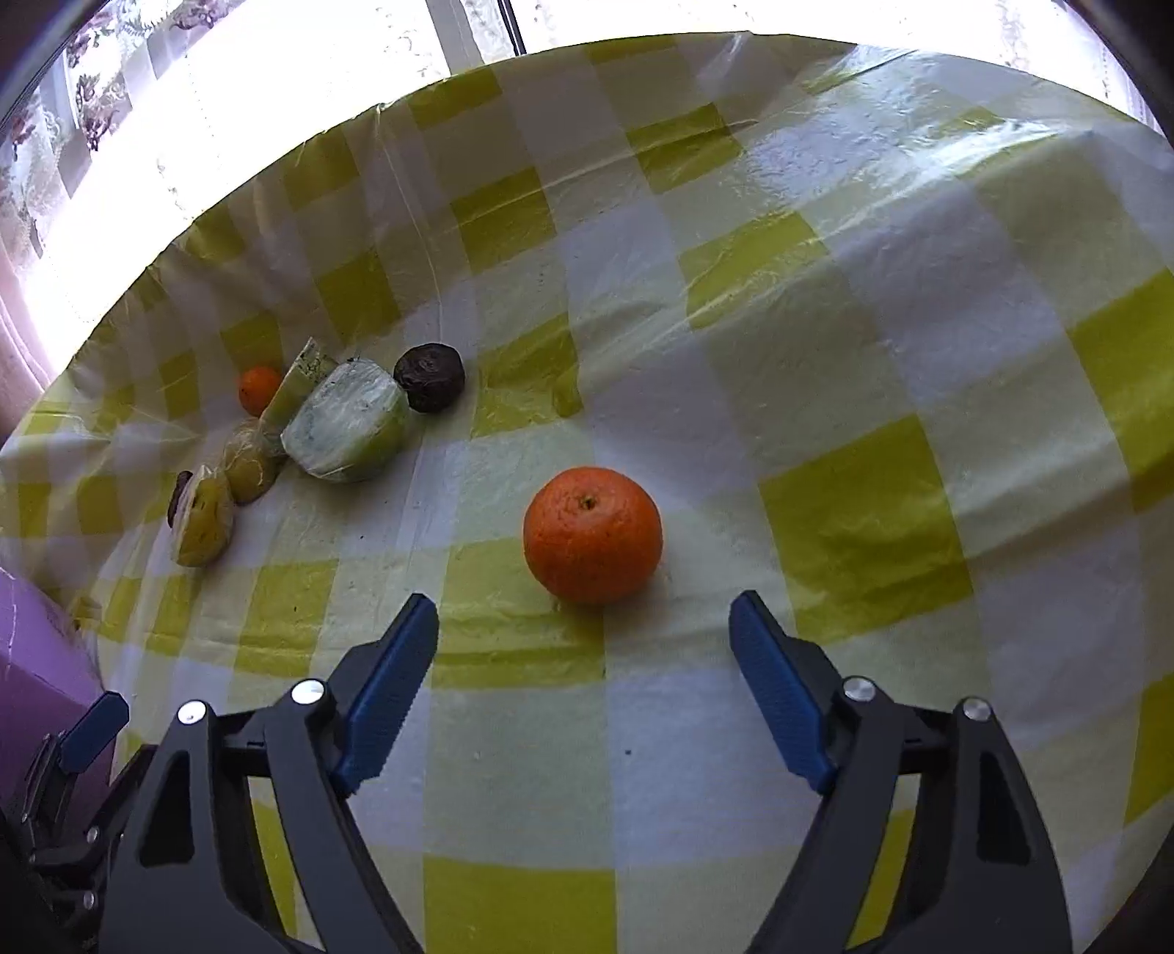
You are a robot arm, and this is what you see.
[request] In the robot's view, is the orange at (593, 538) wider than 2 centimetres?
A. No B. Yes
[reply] B
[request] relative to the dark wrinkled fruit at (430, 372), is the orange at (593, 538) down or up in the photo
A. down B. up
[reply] A
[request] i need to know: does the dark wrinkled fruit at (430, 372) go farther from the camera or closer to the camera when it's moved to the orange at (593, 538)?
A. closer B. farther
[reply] A
